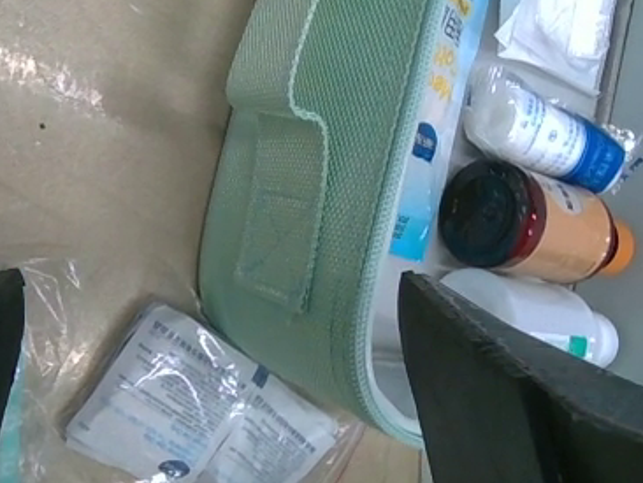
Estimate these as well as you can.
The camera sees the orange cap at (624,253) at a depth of 12in.
